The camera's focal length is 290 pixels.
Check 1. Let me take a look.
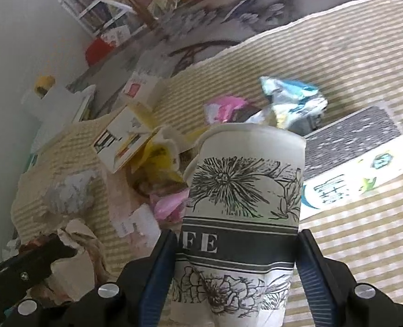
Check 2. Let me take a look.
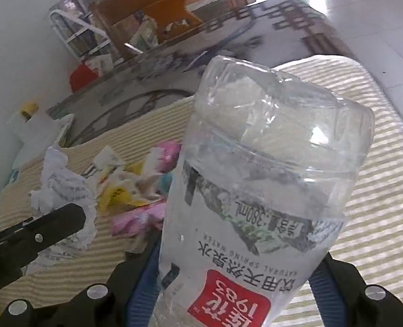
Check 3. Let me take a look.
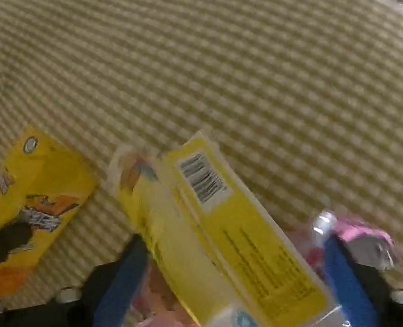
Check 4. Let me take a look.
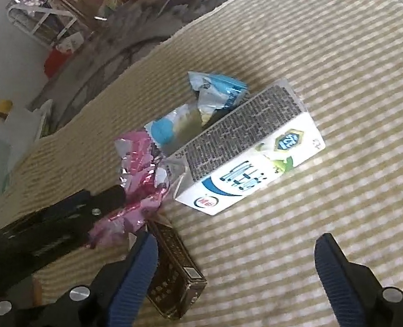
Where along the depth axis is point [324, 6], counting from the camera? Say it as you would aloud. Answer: Twenty-five centimetres.
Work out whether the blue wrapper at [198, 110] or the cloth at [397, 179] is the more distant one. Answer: The blue wrapper.
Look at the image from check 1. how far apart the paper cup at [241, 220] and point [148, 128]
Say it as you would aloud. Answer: Seventeen centimetres.
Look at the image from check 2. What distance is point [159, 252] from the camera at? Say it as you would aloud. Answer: Ten centimetres.
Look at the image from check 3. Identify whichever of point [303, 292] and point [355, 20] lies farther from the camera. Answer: Point [355, 20].
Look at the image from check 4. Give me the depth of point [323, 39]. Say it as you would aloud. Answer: Twenty-four centimetres.
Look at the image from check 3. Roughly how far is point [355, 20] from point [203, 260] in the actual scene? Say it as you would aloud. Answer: Eighteen centimetres.
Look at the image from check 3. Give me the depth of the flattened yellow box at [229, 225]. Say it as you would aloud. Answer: Eleven centimetres.
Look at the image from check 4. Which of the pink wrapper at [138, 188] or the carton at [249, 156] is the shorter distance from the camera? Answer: The carton.
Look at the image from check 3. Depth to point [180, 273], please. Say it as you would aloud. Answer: Ten centimetres.
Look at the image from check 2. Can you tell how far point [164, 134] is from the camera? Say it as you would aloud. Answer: Forty-six centimetres.
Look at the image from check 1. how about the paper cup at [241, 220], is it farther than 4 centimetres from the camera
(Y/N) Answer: Y.
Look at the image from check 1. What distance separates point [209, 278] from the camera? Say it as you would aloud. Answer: Ten centimetres.
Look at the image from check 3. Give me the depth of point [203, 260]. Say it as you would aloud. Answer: Ten centimetres.
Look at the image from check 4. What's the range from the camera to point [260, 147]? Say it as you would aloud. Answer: Eighteen centimetres.
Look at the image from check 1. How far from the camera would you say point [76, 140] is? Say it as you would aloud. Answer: Fifty centimetres.
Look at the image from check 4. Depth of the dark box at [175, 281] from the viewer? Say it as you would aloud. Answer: Twenty-one centimetres.
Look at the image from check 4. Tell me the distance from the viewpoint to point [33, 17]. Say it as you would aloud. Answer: Ninety-two centimetres.
